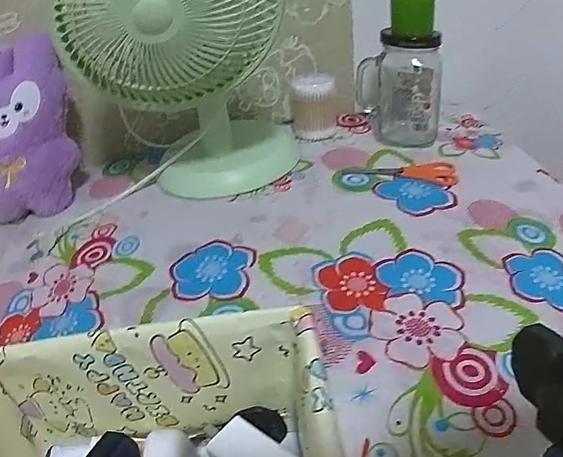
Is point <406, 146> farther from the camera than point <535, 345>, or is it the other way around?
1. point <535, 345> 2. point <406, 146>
2
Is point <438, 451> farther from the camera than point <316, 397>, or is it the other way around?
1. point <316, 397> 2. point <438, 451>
2
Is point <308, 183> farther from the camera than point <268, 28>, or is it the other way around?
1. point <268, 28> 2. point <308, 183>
2
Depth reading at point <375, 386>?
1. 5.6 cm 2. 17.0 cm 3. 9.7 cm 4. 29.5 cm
4
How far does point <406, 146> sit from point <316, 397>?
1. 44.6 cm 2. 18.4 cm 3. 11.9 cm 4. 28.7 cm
1
